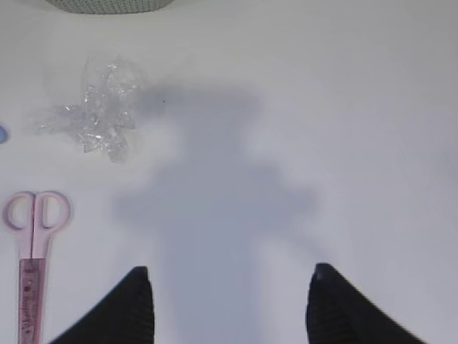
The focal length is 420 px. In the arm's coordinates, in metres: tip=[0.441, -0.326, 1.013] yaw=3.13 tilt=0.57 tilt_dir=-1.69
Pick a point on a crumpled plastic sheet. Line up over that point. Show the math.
Crumpled plastic sheet: at (95, 112)
Where the gripper would land: (205, 257)
Offset right in the image ≈ -0.095 m
Offset up in the image ≈ 0.127 m
Image right, in the arm's axes = (cos(yaw), sin(yaw)) = (cos(3.13), sin(3.13)) = (-1.000, 0.012)
Image up, in the arm's axes = (-sin(yaw), cos(yaw)) = (-0.012, -1.000)
Move = offset right × image right + offset up × image up = -0.095 × (-1.000, 0.012) + 0.127 × (-0.012, -1.000) = (0.093, -0.128) m
New position = tip + move = (0.441, -0.326) + (0.093, -0.128) = (0.534, -0.454) m
Length of the move = √(0.093² + (-0.128)²) = 0.158 m
Lined up before the move (within 0.02 m)? 0.158 ≥ 0.02, so no
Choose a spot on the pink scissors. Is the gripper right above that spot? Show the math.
Pink scissors: at (33, 257)
Where the gripper would land: (205, 257)
Offset right in the image ≈ -0.136 m
Offset up in the image ≈ 0.002 m
Image right, in the arm's axes = (cos(yaw), sin(yaw)) = (cos(3.13), sin(3.13)) = (-1.000, 0.012)
Image up, in the arm's axes = (-sin(yaw), cos(yaw)) = (-0.012, -1.000)
Move = offset right × image right + offset up × image up = -0.136 × (-1.000, 0.012) + 0.002 × (-0.012, -1.000) = (0.136, -0.004) m
New position = tip + move = (0.441, -0.326) + (0.136, -0.004) = (0.577, -0.330) m
Length of the move = √(0.136² + (-0.004)²) = 0.136 m
Lined up (within 0.02 m)? 0.136 ≥ 0.02, so no
